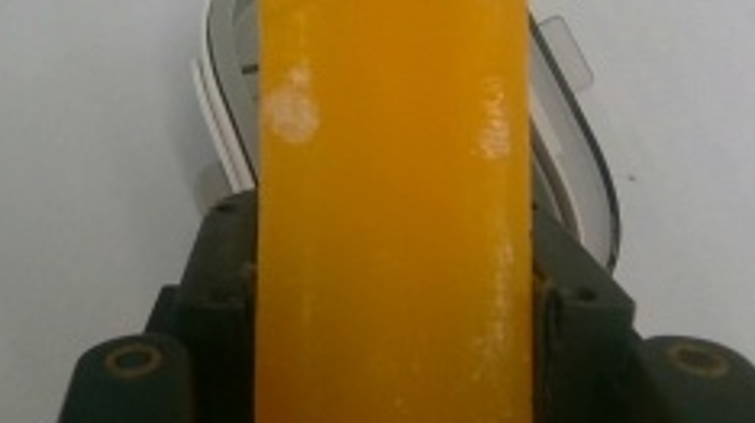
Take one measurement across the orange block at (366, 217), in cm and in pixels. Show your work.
Physical size ≈ 2.9 cm
Opposite edges: (259, 217), (527, 217)
Apparent size = 527 − 259 = 268 px
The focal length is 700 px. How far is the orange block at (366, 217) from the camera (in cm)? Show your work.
Distance = focal length × physical size / apparent size = 700 × 2.9 / 268 = 7.6 cm
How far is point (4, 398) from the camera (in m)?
0.206
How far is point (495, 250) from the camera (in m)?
0.074
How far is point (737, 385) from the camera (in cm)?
6.8
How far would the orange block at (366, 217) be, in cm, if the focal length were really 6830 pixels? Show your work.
Distance = focal length × physical size / apparent size = 6830 × 2.9 / 268 = 73.9 cm
